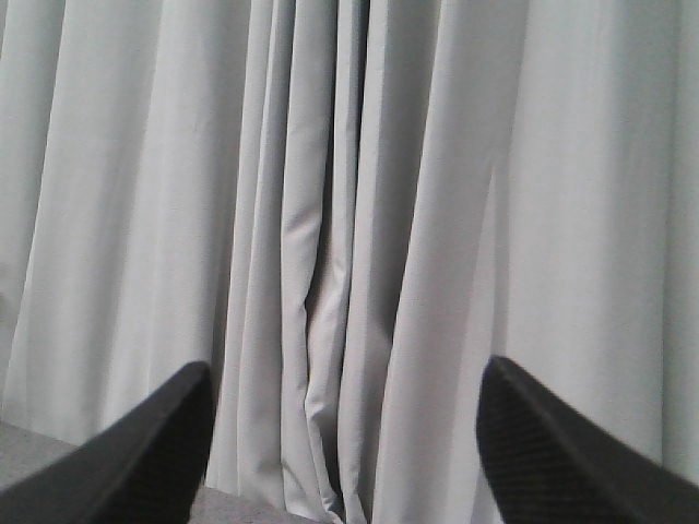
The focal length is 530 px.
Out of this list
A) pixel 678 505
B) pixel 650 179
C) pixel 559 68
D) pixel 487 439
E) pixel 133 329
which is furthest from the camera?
pixel 133 329

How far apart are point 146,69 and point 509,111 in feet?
1.76

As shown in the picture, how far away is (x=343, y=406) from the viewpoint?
23.98 inches

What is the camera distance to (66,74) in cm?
77.6

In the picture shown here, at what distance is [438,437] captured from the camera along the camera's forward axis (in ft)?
1.99

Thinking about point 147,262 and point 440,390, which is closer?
point 440,390

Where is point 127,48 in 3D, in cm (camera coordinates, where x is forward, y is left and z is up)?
(79.2, 33.2, 29.6)

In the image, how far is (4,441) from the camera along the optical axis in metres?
0.76

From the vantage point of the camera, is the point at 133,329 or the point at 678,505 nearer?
the point at 678,505

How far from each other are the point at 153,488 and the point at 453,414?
570mm

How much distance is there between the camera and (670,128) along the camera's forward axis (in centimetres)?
54.0

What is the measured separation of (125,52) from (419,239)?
535 mm

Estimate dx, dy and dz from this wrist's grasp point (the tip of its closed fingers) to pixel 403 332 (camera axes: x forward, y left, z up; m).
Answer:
(0.476, -0.055, -0.059)

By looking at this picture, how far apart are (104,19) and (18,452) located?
2.027 ft

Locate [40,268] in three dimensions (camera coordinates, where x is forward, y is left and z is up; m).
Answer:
(0.789, 0.457, -0.026)

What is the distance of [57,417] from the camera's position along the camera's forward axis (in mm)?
795

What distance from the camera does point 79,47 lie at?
0.78 metres

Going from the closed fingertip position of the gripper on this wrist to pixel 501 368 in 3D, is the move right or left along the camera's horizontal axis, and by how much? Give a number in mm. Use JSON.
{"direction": "right", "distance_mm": 28}

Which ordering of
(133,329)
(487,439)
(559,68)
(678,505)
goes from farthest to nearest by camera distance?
1. (133,329)
2. (559,68)
3. (487,439)
4. (678,505)

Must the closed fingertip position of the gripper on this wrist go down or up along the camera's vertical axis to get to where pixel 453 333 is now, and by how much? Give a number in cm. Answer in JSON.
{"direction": "down", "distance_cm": 6.2}

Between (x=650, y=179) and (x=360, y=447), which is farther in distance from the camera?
(x=360, y=447)

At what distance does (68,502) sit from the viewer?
0.06m

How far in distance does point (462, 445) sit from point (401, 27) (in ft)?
1.56

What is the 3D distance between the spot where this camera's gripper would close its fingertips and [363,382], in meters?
0.50

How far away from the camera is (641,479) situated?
0.07m

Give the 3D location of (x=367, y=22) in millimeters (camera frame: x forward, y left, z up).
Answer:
(635, -17, 269)

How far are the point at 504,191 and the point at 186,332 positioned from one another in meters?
0.44
